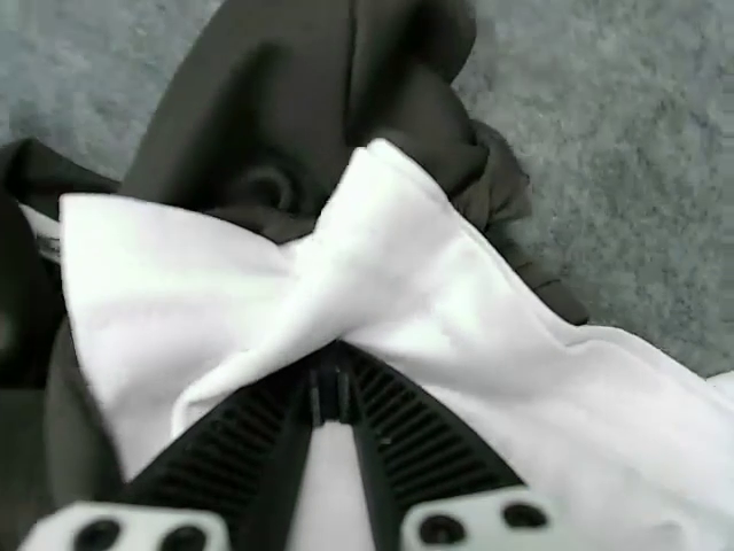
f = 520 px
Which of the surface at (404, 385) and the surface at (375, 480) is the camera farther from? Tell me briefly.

The surface at (404, 385), it's more distant.

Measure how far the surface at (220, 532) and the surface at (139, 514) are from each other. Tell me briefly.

About 0.5 inches apart.

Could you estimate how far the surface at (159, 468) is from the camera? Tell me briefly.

The depth is 3.4 inches.

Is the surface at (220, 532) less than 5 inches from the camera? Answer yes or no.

Yes.

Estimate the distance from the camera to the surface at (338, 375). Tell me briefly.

Close to 4.5 inches.

